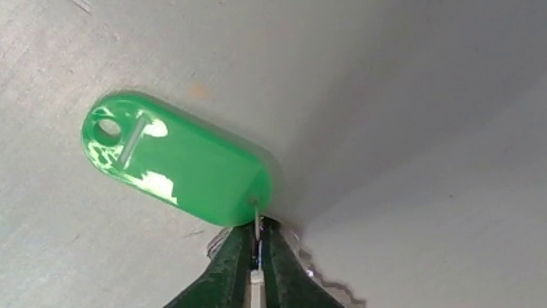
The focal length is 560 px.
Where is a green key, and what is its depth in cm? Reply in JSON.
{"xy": [151, 147], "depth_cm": 13.6}
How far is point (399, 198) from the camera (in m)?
0.148
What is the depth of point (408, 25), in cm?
12.4
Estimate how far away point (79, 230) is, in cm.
15.1
